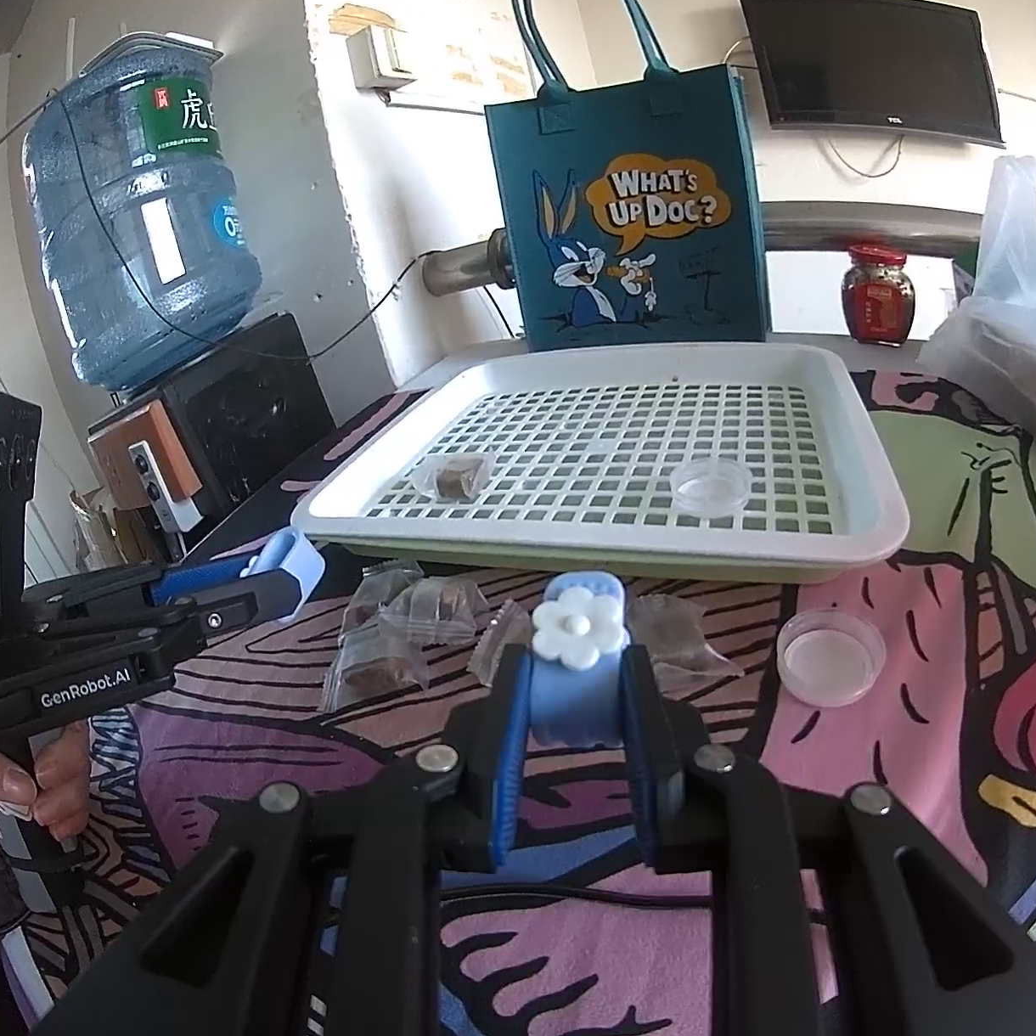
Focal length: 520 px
A point one quarter of the way from the red jar at (876, 289) toward the white flower at (579, 626) lies on which side of the red jar at (876, 289), right or left? left
If a ripple spread out evenly in all directions from the camera, which object would it pass first, the white flower at (579, 626) or the red jar at (876, 289)? the white flower
If an ultrasonic sensor beside the lens pinged both, which echo would return first: the red jar at (876, 289) or the white flower at (579, 626)? the white flower
A snug case is made for the white flower at (579, 626) and another for the red jar at (876, 289). Which case should the gripper reach for to store the white flower at (579, 626), the bigger box or the smaller box? the smaller box
If the photo were rotated 90 degrees clockwise, would the red jar at (876, 289) appear below or above the white flower at (579, 626)? below
Would a line sliding down from the top of the photo reach the red jar at (876, 289) before the white flower at (579, 626)? yes
